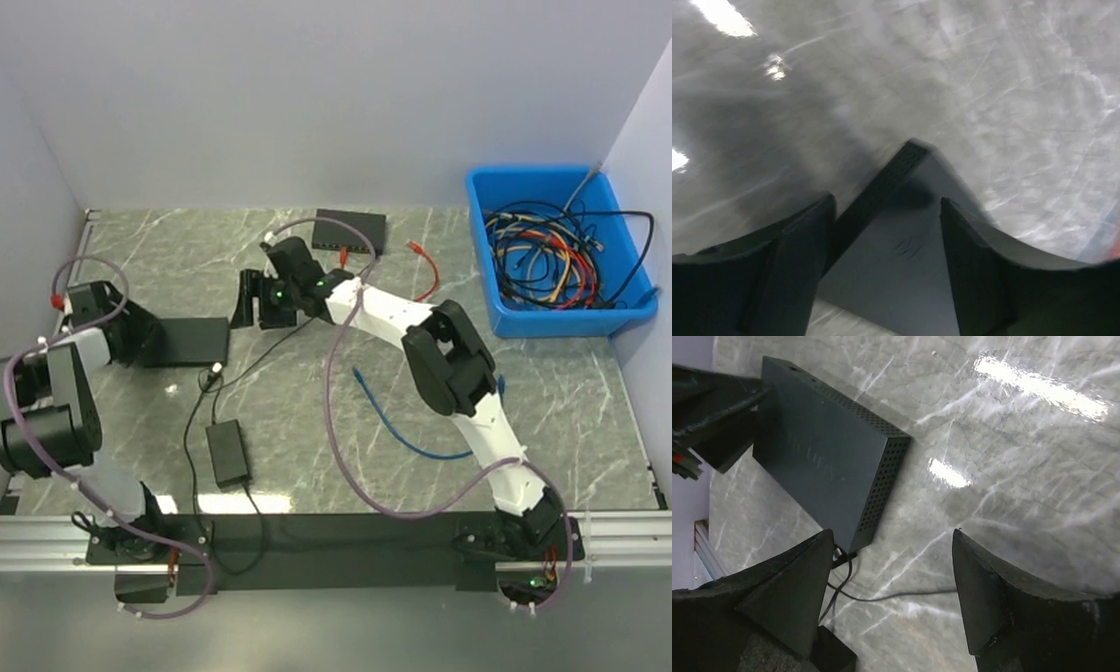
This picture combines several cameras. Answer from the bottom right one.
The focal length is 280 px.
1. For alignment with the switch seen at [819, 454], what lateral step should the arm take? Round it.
left 6 centimeters
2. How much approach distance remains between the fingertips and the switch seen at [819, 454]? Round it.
8 centimeters
